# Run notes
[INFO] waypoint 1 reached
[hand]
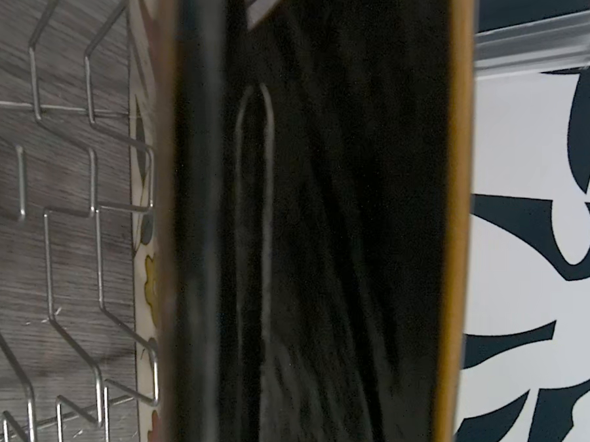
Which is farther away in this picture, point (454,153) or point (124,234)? Point (124,234)
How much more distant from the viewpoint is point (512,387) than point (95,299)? 19.9 centimetres
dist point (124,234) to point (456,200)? 21.4 centimetres
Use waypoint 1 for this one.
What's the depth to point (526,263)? 46.3 centimetres
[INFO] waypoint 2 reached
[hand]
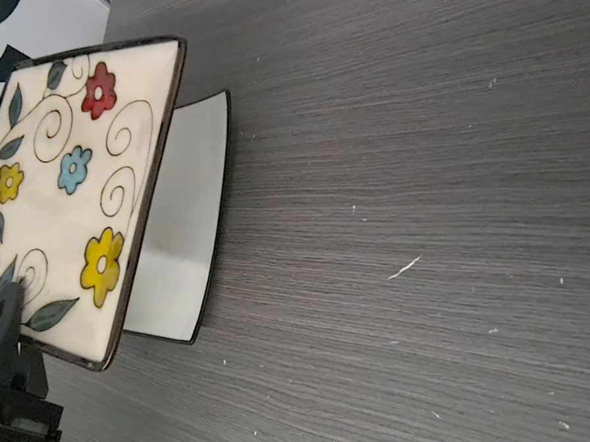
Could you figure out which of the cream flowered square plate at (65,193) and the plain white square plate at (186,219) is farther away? The plain white square plate
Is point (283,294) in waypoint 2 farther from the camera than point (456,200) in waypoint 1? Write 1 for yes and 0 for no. 1
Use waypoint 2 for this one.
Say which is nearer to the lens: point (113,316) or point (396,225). Point (113,316)
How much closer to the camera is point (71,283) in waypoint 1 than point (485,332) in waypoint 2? 4.4 centimetres
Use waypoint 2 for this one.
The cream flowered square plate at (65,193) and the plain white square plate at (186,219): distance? 11.0 centimetres
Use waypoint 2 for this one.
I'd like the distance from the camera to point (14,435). 25.0 centimetres
